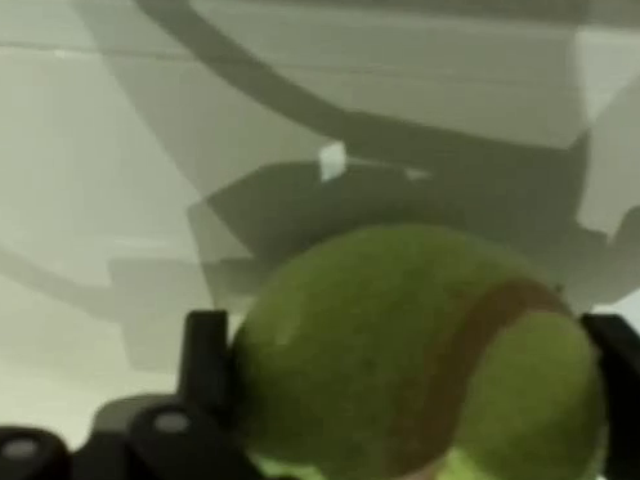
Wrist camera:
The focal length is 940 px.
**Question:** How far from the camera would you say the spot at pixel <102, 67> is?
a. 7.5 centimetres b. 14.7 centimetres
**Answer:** b

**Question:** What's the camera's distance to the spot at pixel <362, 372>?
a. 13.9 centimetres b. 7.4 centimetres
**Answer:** a

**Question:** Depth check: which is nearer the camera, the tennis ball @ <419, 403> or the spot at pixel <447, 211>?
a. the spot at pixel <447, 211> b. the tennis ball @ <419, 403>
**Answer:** b

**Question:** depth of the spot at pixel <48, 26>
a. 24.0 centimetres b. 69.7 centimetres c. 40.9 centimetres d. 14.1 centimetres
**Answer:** d

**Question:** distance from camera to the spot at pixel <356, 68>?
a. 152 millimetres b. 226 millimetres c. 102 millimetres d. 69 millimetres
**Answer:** a

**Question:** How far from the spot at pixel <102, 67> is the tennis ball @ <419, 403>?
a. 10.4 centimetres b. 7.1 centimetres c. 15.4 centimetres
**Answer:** b

